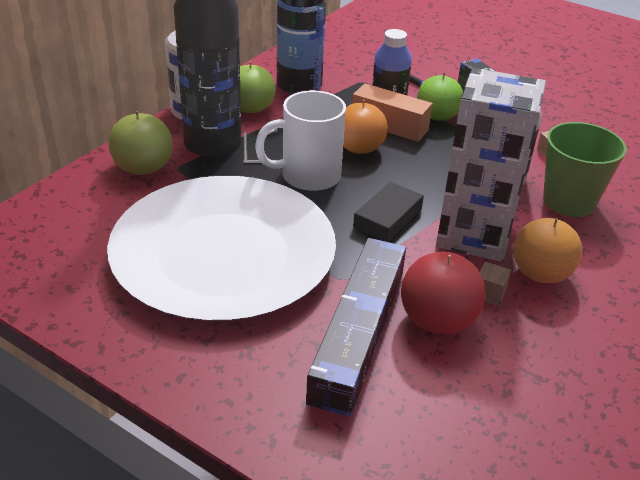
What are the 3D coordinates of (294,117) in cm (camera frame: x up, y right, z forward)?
(14.2, -3.0, 92.9)

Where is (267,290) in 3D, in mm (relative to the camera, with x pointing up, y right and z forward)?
(-52, -54, 830)

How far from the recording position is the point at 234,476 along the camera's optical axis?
674 millimetres

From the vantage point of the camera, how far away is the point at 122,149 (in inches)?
37.41

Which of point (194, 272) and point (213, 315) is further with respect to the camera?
point (194, 272)

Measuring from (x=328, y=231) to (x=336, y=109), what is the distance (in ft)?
0.573

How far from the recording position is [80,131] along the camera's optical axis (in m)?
1.274

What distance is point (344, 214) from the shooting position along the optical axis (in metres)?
0.949

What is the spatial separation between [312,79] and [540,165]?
34.4 cm

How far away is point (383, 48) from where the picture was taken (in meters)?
1.099

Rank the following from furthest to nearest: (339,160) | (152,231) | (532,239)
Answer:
(339,160) → (152,231) → (532,239)

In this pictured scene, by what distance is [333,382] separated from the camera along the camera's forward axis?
0.695m

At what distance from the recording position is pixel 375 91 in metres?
1.099

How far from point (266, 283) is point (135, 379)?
175 mm

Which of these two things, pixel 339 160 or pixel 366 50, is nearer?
pixel 339 160

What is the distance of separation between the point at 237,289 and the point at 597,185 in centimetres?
43.4

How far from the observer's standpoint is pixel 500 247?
881mm
